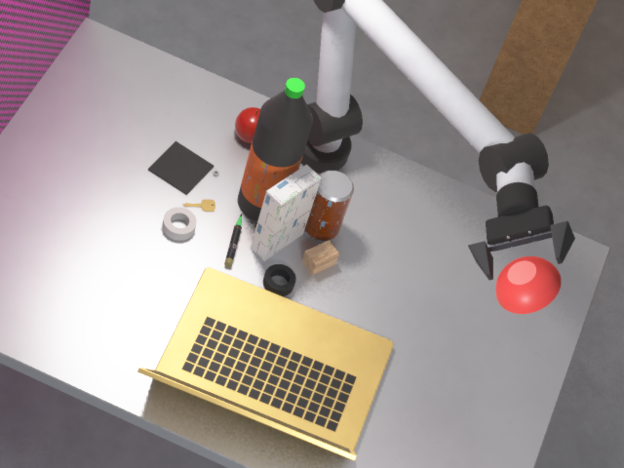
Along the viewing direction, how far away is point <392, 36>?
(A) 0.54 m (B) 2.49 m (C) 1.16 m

(B)

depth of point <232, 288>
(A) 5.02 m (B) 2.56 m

(B)

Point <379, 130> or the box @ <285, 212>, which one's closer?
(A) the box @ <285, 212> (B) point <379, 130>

(A)

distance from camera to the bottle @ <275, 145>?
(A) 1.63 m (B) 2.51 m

(B)

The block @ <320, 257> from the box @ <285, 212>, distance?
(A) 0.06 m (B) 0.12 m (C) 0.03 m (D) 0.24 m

(B)

